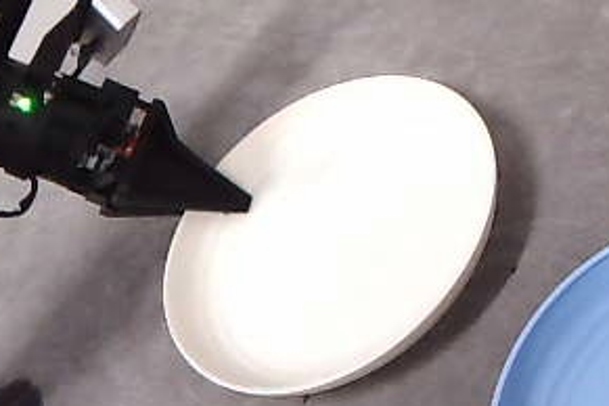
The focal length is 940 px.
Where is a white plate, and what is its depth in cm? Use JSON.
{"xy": [298, 294], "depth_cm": 49.6}
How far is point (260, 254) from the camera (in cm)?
52.7
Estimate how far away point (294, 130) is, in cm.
55.9
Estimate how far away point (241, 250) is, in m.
0.534
